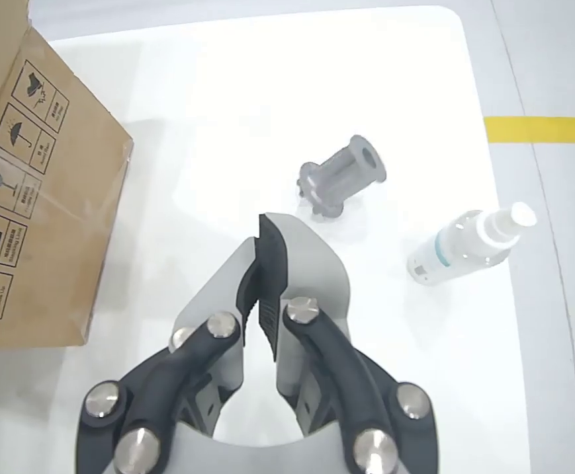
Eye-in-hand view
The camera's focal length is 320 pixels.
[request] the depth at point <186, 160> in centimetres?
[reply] 35.5
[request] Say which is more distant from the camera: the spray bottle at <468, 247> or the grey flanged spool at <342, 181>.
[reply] grey flanged spool
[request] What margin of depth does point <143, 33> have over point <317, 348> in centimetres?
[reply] 32.4
